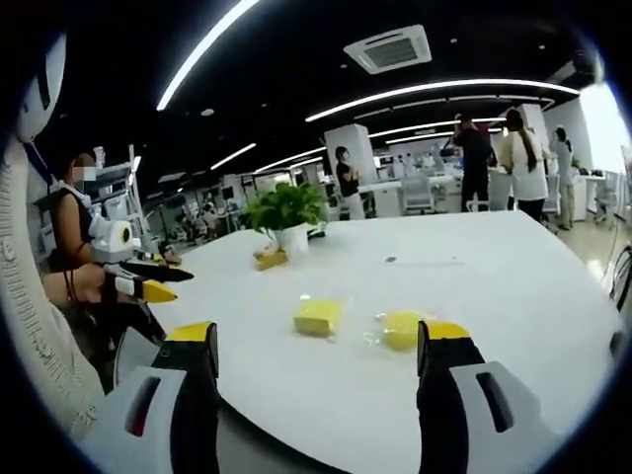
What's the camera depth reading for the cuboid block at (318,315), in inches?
15.7

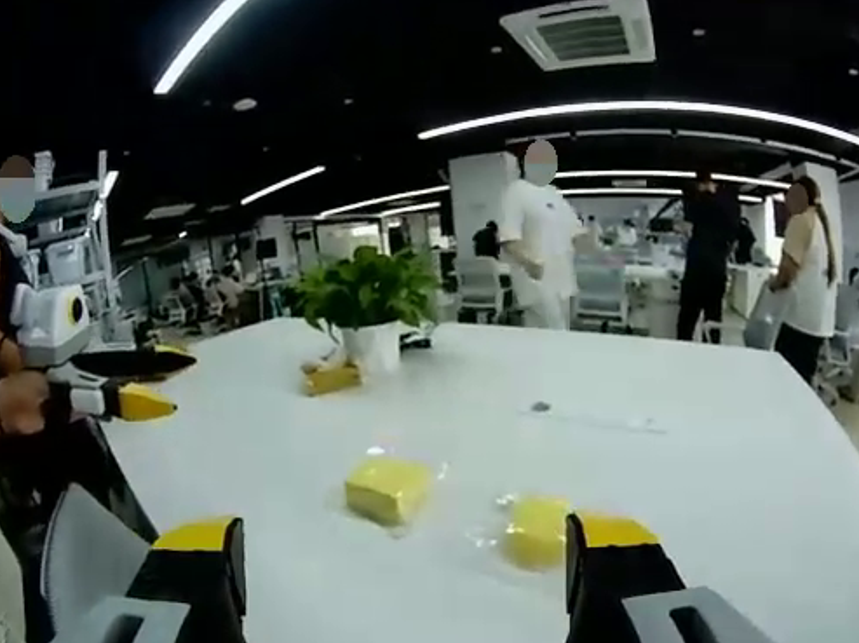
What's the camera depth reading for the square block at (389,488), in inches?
16.5

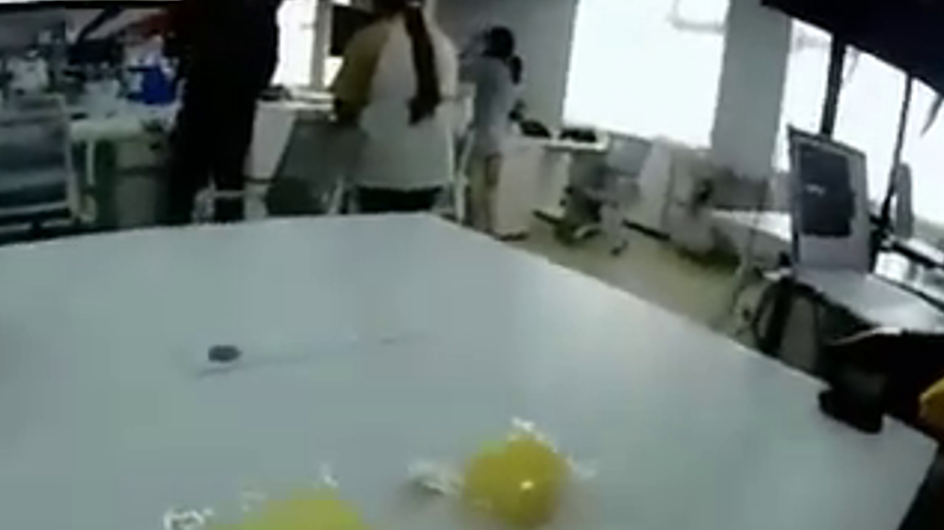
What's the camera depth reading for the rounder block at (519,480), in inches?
17.9

